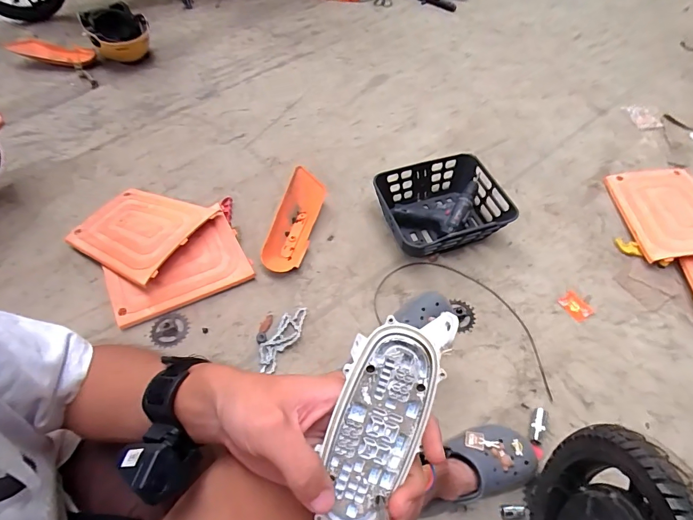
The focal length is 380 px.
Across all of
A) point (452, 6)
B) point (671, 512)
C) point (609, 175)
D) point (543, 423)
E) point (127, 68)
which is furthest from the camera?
point (452, 6)

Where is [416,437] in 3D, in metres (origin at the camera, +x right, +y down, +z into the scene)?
(0.041, 0.104, 0.224)

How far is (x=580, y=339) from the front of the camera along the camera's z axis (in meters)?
0.911

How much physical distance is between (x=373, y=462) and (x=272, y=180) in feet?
3.399

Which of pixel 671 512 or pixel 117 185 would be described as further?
pixel 117 185

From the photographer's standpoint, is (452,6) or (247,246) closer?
(247,246)

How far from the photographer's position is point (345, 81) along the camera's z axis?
146.3 centimetres

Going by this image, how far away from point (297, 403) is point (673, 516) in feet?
1.498

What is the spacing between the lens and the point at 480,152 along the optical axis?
128.3 cm

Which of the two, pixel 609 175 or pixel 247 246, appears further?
pixel 609 175

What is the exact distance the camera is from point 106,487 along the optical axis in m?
0.373

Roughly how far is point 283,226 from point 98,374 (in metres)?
0.753

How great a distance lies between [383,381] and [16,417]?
29.4cm

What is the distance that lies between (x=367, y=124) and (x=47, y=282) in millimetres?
1057

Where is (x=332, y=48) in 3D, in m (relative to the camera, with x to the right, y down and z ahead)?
(-0.058, -0.874, 1.591)

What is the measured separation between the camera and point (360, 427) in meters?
0.225

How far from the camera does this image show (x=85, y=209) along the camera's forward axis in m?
1.125

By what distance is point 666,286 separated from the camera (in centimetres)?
98.9

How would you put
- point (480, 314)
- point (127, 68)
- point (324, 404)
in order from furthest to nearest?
point (127, 68) > point (480, 314) > point (324, 404)

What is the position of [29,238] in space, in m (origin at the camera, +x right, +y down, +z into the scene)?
(-0.883, -0.060, 1.070)

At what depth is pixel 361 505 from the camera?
0.225m

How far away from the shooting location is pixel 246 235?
1050 millimetres

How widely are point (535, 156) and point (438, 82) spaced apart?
0.486 metres
